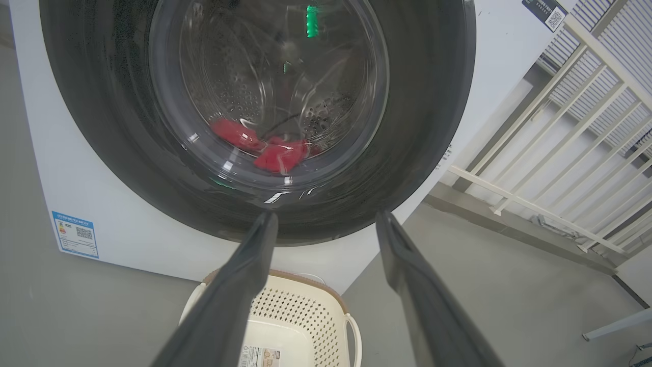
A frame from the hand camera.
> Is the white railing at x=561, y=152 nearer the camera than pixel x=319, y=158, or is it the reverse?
pixel x=319, y=158
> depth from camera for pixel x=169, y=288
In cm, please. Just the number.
49.3
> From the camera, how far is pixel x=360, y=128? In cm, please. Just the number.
36.9
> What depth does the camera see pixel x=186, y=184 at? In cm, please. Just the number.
35.0
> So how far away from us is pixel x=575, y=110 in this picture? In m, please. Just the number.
1.268
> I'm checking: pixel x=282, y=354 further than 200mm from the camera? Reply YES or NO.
YES
